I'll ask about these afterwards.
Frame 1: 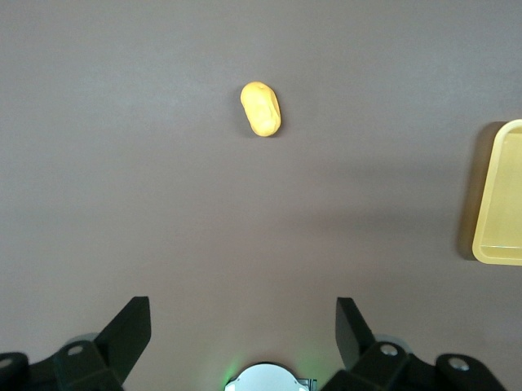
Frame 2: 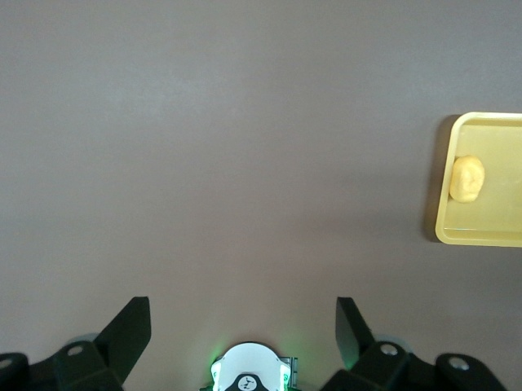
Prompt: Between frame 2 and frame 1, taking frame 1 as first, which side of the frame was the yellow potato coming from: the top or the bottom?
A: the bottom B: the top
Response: B

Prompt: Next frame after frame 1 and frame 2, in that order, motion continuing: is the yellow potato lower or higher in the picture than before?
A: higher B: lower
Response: B

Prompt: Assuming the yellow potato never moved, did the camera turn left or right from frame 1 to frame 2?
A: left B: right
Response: A

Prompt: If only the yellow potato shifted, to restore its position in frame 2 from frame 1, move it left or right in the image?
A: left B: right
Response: B

